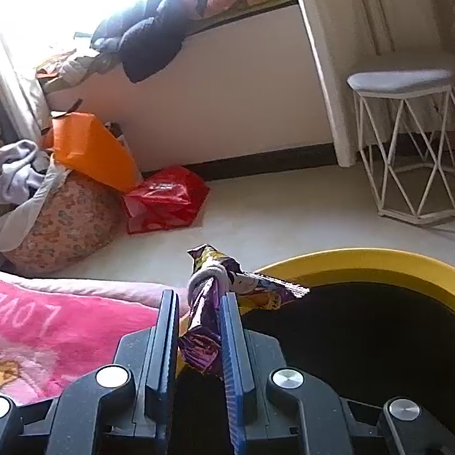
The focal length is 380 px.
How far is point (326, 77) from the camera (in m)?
1.028
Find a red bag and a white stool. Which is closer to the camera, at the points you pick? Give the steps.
Red bag: pixel (168, 201), depth ≈ 151.1 cm
White stool: pixel (404, 77), depth ≈ 80.2 cm
Compare the depths: 80.2 < 151.1
Answer: white stool
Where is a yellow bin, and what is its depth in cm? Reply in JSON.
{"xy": [400, 268], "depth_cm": 25.7}
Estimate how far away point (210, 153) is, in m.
1.653
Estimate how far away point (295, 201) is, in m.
1.352
